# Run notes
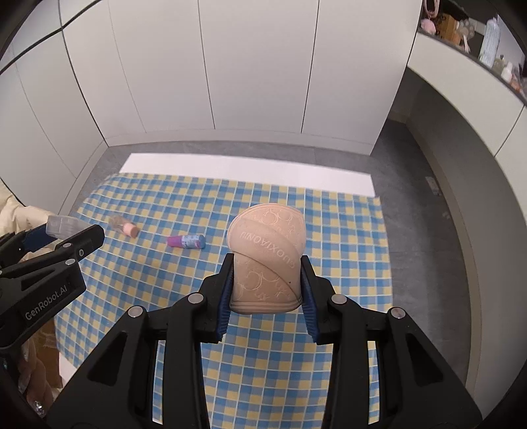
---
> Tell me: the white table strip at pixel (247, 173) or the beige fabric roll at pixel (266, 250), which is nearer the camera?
Of the white table strip at pixel (247, 173) and the beige fabric roll at pixel (266, 250), the camera is closer to the beige fabric roll.
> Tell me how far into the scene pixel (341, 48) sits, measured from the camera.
The camera sees pixel (341, 48) at a depth of 600 mm.
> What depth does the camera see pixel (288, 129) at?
Relative to the camera, pixel (288, 129) sits at a depth of 1018 mm.
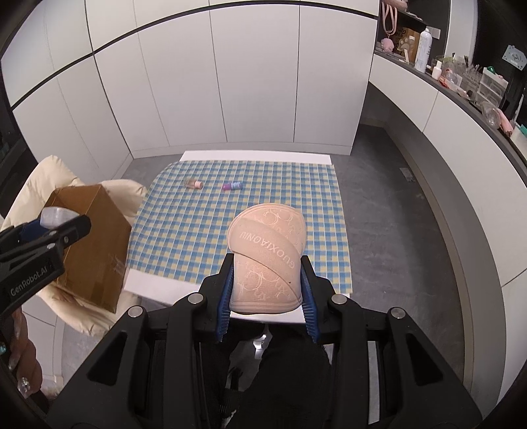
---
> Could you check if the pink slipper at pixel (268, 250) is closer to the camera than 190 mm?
Yes.
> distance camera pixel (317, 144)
From the lens, pixel (317, 144) is about 1374 mm away.
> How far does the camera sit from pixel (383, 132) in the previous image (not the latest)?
Seen from the camera, pixel (383, 132) in the previous image (not the latest) lies at a depth of 1245 mm.
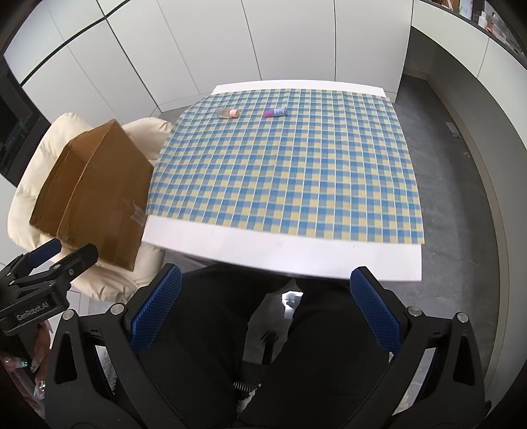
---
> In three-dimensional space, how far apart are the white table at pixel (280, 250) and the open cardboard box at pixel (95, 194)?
Going straight from the white table at pixel (280, 250) to the open cardboard box at pixel (95, 194) covers 365 mm.
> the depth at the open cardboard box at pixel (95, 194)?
The range from the camera to the open cardboard box at pixel (95, 194) is 292 mm.
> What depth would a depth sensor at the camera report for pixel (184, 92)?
The camera sees pixel (184, 92) at a depth of 1256 mm.
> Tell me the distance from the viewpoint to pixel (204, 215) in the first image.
Relative to the camera, pixel (204, 215) in the first image sits at a depth of 319 mm.
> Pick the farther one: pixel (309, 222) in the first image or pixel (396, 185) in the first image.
Given pixel (309, 222) in the first image and pixel (396, 185) in the first image, the farther one from the lens is pixel (396, 185) in the first image.
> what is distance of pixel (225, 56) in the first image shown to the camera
The depth at pixel (225, 56) in the first image shown is 689 mm.
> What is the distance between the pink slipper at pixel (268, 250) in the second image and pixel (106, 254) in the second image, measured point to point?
Between the pink slipper at pixel (268, 250) in the second image and pixel (106, 254) in the second image, the distance is 515 mm.
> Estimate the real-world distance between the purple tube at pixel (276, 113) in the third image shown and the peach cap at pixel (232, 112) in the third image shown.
A string stretched from the purple tube at pixel (276, 113) in the third image shown to the peach cap at pixel (232, 112) in the third image shown would measure 113 mm.
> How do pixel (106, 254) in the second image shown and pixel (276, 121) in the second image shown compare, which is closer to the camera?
Comparing pixel (106, 254) in the second image shown with pixel (276, 121) in the second image shown, the nearer to the camera is pixel (106, 254) in the second image shown.
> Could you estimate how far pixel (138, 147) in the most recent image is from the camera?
The range from the camera to pixel (138, 147) in the most recent image is 519 mm.
